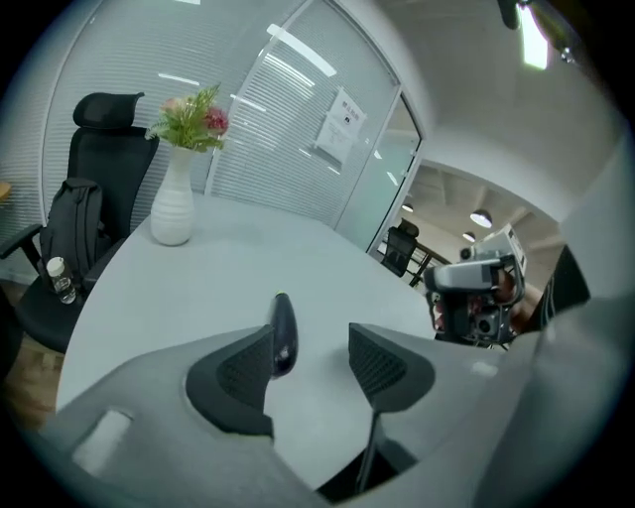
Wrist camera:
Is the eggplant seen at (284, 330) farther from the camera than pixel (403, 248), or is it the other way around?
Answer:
pixel (403, 248)
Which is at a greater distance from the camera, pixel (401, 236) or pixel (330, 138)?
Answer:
pixel (401, 236)
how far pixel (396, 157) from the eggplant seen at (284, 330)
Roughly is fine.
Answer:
2.0 m
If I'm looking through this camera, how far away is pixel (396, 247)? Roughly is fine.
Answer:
1.8 m
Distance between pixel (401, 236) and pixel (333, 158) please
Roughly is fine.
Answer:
1.3 m
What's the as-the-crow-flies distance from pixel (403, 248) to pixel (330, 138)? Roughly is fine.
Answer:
1.5 m
